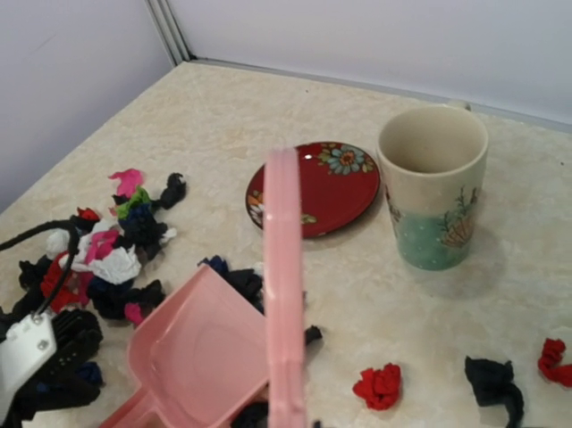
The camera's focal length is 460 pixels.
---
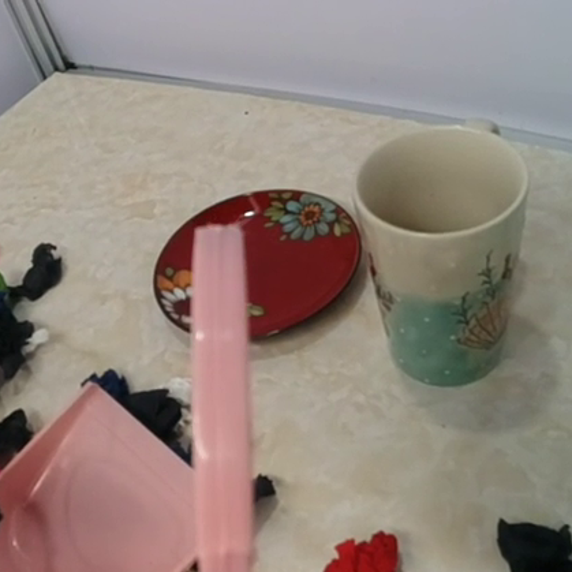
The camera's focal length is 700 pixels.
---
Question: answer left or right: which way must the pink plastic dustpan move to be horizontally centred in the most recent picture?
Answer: right

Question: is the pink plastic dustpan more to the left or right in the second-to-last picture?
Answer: left

